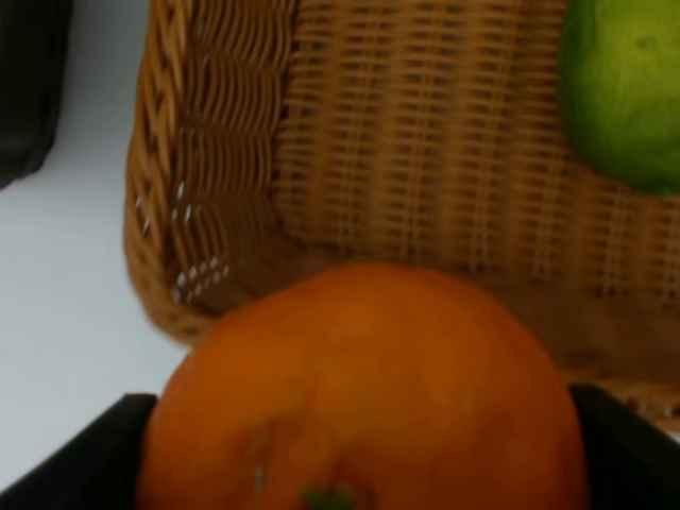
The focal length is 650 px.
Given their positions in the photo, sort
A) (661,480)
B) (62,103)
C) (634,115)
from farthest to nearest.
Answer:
(62,103), (634,115), (661,480)

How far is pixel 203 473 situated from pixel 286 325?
24 millimetres

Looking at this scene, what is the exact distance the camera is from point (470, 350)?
0.096 metres

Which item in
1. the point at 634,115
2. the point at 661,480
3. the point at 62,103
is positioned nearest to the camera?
the point at 661,480

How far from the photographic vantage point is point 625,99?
0.679 feet

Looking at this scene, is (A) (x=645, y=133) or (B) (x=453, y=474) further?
(A) (x=645, y=133)

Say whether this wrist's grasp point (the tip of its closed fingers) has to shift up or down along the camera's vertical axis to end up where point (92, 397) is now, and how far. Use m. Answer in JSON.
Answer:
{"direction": "down", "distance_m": 0.030}

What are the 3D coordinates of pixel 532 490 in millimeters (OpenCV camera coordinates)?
(27, 33, 92)

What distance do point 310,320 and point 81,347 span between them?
210 millimetres

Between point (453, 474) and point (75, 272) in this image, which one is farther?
point (75, 272)

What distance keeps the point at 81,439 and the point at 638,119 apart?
18.7cm

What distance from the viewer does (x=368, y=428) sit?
0.091 metres

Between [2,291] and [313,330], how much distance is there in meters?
0.229

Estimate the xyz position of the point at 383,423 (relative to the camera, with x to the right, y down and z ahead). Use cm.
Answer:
(0.6, 2.4, 9.1)

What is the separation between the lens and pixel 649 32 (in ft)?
0.660

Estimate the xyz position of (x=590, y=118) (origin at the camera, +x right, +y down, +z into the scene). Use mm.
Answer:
(82, -46, 216)

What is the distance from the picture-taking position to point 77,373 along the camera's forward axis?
0.911ft

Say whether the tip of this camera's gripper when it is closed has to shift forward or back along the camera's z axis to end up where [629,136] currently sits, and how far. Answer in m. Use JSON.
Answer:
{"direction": "forward", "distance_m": 0.092}

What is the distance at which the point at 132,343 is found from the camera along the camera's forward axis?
10.93 inches

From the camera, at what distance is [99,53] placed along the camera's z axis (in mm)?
273

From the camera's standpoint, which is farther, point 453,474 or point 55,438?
point 55,438

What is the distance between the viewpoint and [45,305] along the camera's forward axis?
27.8 centimetres

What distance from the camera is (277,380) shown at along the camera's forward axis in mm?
94

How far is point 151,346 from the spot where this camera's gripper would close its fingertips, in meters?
0.179

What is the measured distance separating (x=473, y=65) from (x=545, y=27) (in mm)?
31

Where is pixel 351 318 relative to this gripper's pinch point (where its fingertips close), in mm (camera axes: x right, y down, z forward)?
(-1, -20, -22)

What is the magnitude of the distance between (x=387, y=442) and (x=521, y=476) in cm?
2.0
